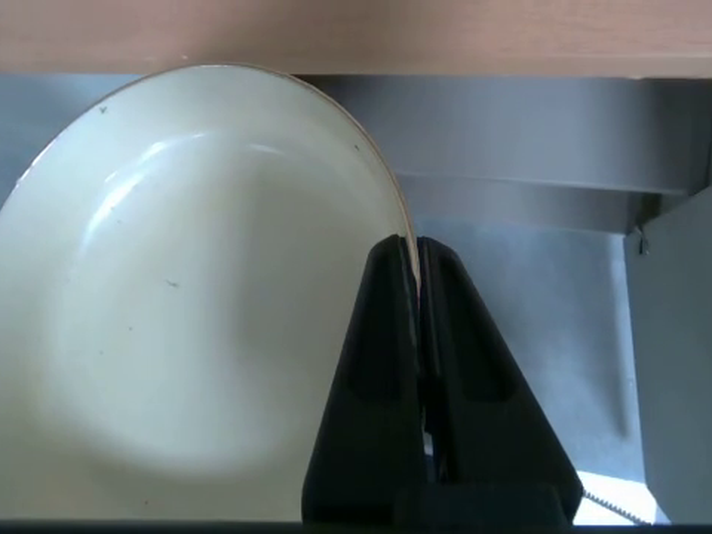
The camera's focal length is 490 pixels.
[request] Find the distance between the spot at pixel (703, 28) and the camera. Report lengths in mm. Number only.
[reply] 174
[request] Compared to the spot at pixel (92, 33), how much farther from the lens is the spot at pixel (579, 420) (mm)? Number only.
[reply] 577
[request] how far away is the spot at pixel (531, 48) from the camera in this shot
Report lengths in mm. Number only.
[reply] 193
